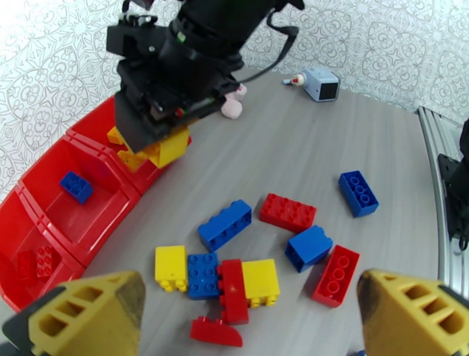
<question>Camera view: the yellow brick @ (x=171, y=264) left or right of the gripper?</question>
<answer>Left.</answer>
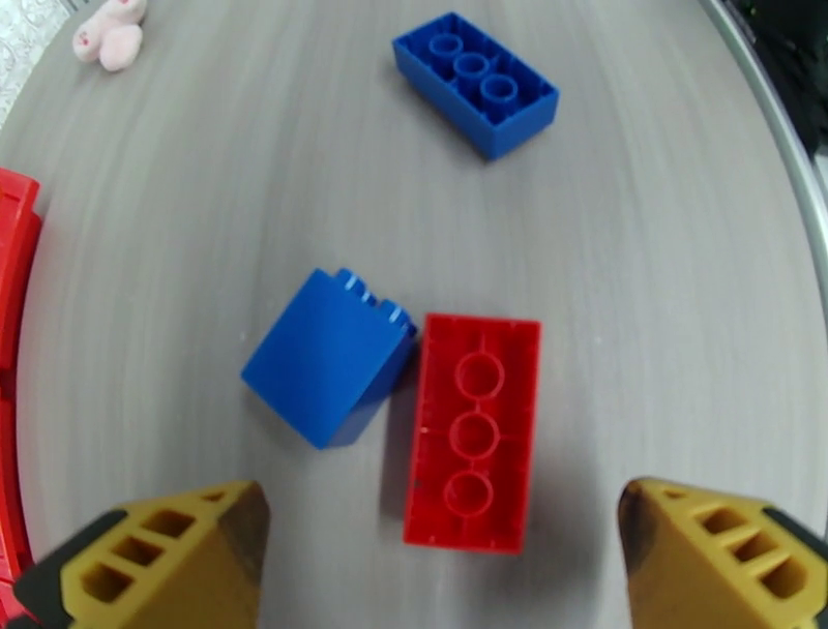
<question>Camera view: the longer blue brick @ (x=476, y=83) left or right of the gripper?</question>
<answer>Right.</answer>
